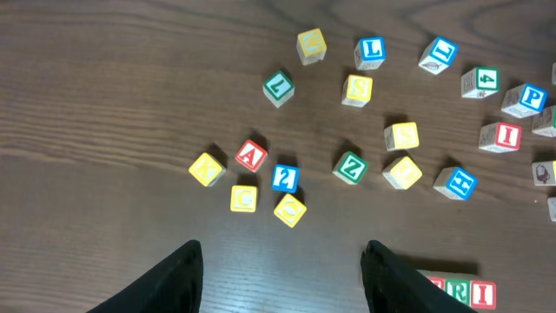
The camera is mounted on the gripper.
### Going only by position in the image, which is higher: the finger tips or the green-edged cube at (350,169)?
The green-edged cube at (350,169).

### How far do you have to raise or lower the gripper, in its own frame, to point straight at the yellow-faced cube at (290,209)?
Down by 13.1 centimeters.

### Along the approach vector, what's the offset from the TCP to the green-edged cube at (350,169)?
Around 22.9 centimeters.

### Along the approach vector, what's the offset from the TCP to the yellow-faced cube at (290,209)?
Around 20.4 centimeters.

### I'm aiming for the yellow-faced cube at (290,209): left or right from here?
Right.

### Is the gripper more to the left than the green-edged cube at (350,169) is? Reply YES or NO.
YES.

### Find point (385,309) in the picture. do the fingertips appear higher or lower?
Higher.

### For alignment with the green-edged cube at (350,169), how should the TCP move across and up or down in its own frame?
Right by 8.5 centimeters; down by 9.1 centimeters.

